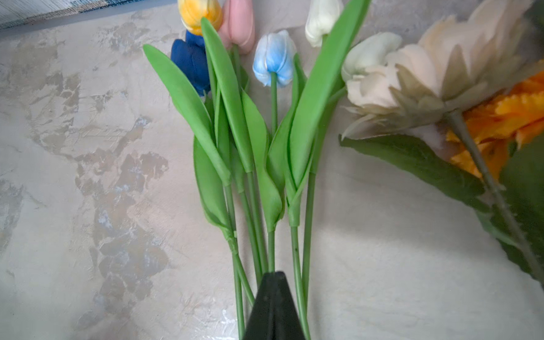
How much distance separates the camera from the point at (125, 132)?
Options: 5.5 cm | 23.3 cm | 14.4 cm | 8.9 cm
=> 23.3 cm
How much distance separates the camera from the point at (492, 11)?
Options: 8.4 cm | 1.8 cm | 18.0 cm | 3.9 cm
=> 8.4 cm
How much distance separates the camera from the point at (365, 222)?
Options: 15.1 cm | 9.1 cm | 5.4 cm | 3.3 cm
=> 15.1 cm
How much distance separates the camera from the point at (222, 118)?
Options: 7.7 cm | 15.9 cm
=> 15.9 cm
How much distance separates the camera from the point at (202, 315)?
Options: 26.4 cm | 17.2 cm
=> 17.2 cm
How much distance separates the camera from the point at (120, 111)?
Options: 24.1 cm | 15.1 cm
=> 24.1 cm
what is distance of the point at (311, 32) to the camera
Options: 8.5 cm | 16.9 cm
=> 16.9 cm
